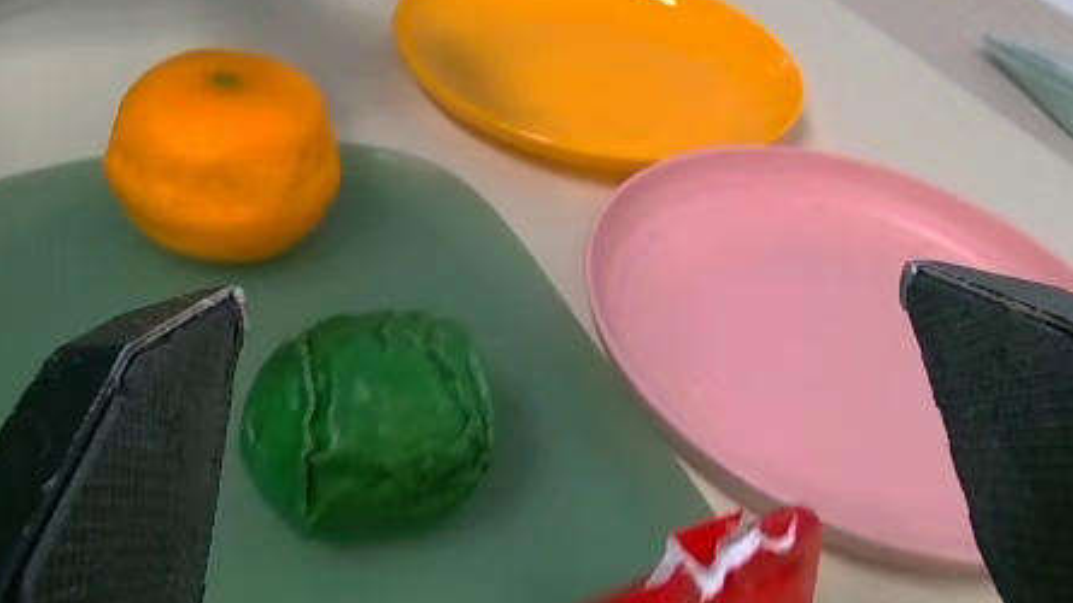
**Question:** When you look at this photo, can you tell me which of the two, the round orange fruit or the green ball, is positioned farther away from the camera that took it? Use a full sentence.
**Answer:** Between the round orange fruit and the green ball, the one lying at greater depth is the round orange fruit.

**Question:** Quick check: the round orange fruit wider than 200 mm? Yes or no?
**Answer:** No

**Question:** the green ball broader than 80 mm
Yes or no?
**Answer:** No

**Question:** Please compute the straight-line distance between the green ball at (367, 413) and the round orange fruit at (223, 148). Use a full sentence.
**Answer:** The 3D distance between the green ball at (367, 413) and the round orange fruit at (223, 148) comes to 106 mm.

